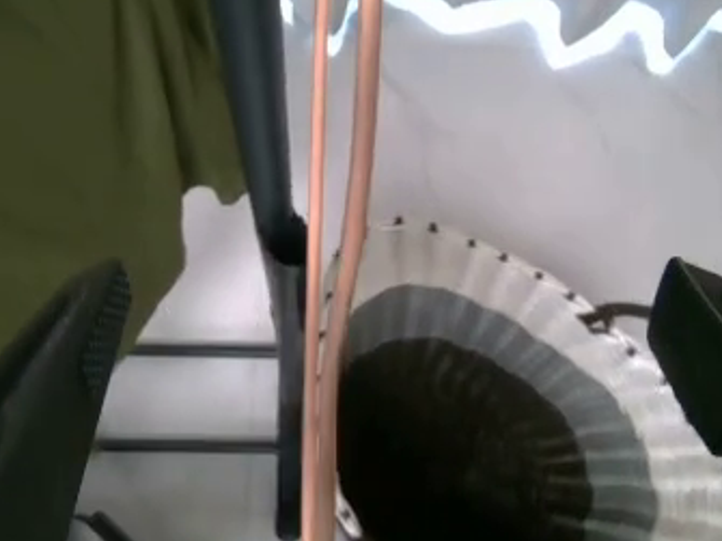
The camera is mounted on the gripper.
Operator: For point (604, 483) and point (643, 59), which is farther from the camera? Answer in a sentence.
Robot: It's point (643, 59).
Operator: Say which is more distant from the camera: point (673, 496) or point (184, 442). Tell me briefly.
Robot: Probably point (184, 442).
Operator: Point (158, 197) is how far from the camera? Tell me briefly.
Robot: Close to 533 mm.
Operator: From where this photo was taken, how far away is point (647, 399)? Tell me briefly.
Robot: 735 mm from the camera.
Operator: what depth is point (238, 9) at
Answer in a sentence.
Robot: Its depth is about 209 mm.
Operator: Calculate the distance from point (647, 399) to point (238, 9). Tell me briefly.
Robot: About 662 mm.
